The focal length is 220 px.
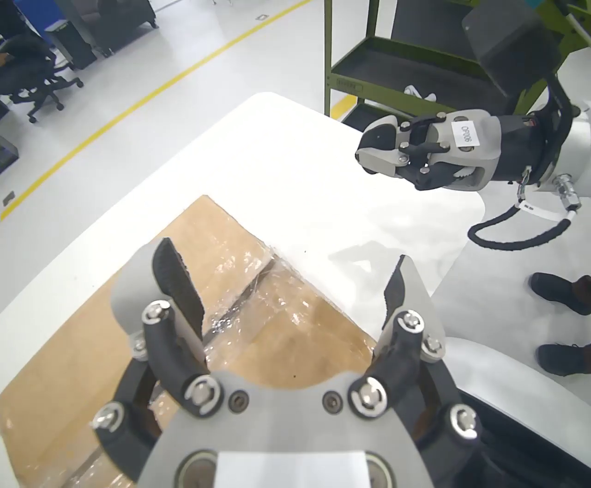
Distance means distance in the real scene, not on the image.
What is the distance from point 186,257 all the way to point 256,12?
3382mm

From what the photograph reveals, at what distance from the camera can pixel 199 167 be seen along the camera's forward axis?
0.495 m

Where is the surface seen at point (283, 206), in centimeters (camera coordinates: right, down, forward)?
(-0.9, -7.5, 42.5)

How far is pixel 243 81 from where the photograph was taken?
67.99 inches

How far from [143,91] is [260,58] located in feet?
3.536

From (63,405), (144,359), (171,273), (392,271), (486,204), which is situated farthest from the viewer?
(486,204)

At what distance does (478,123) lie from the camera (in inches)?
7.17

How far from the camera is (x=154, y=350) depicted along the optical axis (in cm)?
7.1

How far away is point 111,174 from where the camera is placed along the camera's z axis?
144.5cm

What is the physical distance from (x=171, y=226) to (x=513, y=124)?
32.9cm

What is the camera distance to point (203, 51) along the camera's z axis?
2.042 m

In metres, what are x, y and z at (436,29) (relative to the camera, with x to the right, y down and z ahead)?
(0.647, -0.944, 0.866)

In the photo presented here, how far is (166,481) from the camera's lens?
0.148ft

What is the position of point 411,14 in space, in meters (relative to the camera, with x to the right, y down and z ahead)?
(0.570, -1.072, 0.922)

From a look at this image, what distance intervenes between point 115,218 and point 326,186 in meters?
0.456

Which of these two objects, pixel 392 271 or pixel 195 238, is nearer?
pixel 195 238

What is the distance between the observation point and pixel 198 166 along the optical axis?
0.497m

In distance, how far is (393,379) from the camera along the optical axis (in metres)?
0.065

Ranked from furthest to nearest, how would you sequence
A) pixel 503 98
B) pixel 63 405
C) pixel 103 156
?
1. pixel 103 156
2. pixel 503 98
3. pixel 63 405

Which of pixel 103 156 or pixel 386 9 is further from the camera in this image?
pixel 386 9

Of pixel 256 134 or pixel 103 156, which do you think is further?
pixel 103 156

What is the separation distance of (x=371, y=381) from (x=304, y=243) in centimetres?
33.1
